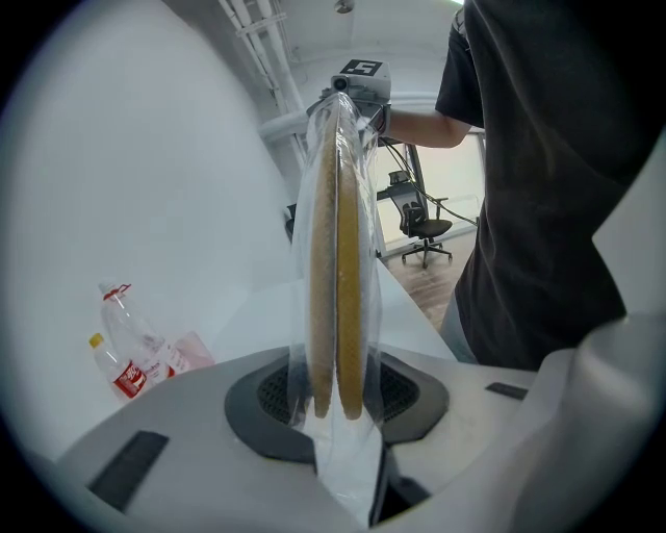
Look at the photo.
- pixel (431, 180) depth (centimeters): 219.1
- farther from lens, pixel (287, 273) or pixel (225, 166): pixel (287, 273)
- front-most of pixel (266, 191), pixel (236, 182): pixel (236, 182)
